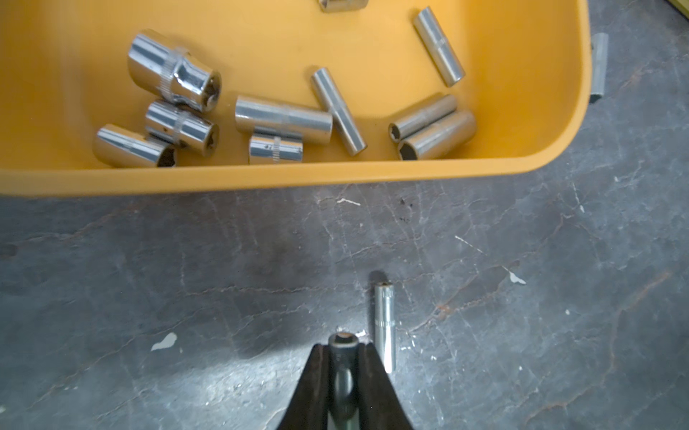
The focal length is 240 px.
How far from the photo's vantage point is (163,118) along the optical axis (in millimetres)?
107

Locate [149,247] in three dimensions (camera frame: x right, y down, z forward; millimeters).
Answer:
(-96, 14, 120)

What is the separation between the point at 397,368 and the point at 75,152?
194mm

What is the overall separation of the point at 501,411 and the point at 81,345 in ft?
0.818

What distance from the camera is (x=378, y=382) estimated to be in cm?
7.0

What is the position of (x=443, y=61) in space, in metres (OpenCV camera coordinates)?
(0.065, -0.094, 0.155)

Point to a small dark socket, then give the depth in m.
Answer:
(343,340), 0.091 m

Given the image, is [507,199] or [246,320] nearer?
[246,320]

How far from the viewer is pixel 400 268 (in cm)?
15.3

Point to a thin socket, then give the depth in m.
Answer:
(385,327), 0.137 m

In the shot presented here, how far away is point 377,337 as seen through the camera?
0.460 feet

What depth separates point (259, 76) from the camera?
133 millimetres

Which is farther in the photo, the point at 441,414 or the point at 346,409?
the point at 441,414

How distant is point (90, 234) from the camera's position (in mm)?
114

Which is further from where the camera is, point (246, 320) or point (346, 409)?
point (246, 320)

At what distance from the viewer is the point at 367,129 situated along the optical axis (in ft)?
0.484

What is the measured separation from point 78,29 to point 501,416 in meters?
0.319

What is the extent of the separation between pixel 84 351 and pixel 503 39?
10.48 inches

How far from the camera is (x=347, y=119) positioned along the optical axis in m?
0.134
